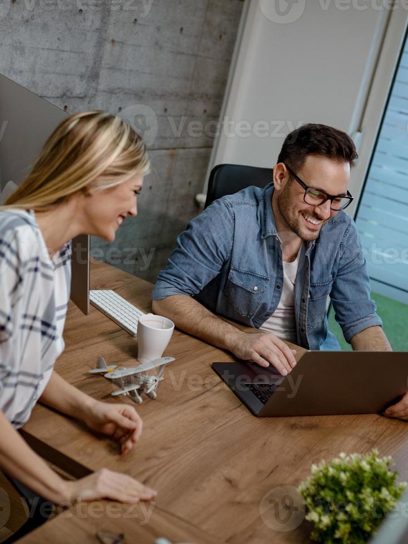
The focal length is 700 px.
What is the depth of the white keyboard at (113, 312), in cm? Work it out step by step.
Endpoints: (89, 291), (137, 327)
Physical span ≈ 16.0 cm
Apparent span = √((137 − 89)² + (327 − 291)²) = 60 px
Depth = focal length × physical span / apparent span = 700 × 16.0 / 60 = 186.7 cm
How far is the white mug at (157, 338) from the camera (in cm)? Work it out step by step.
Endpoints: (151, 313), (151, 361)
Physical span ≈ 10.8 cm
Apparent span = 361 − 313 = 48 px
Depth = focal length × physical span / apparent span = 700 × 10.8 / 48 = 157.5 cm
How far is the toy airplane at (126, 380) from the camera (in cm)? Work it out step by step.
Endpoints: (88, 372), (162, 372)
Physical span ≈ 15.8 cm
Apparent span = 162 − 88 = 74 px
Depth = focal length × physical span / apparent span = 700 × 15.8 / 74 = 149.5 cm
